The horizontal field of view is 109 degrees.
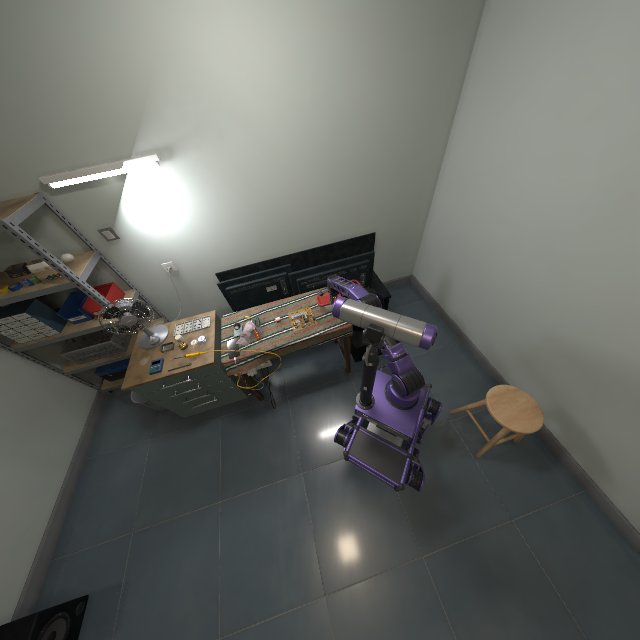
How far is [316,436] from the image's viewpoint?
1.80 metres

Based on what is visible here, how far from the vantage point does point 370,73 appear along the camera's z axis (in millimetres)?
1321

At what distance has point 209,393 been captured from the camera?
68.92 inches

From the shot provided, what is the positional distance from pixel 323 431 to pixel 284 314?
997 mm

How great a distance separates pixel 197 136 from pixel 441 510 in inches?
108.09

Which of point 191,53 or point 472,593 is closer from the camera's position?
point 191,53

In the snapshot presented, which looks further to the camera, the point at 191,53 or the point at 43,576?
the point at 43,576

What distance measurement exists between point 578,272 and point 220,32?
214.1cm

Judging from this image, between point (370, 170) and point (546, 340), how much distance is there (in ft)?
5.47

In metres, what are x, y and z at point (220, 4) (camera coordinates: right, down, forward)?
(-0.450, -1.427, 1.019)

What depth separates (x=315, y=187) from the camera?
5.570 ft

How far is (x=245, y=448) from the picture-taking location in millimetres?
1801

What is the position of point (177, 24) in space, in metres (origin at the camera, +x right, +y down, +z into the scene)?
(-0.649, -1.346, 1.027)

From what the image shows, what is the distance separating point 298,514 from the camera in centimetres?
151.4

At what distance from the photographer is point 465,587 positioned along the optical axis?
1.24m

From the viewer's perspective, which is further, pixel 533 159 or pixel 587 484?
pixel 587 484

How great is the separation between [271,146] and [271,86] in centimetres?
27.0

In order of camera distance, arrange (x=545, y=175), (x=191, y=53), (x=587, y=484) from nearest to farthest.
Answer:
(x=191, y=53), (x=545, y=175), (x=587, y=484)

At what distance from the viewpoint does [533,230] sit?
1.32m

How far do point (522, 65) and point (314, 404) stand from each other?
2450mm

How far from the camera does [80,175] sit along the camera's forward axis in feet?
4.19

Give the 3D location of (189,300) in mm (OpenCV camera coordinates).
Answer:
(-1233, -184, 2129)

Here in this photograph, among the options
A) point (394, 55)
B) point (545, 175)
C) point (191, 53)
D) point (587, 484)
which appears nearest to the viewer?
point (191, 53)
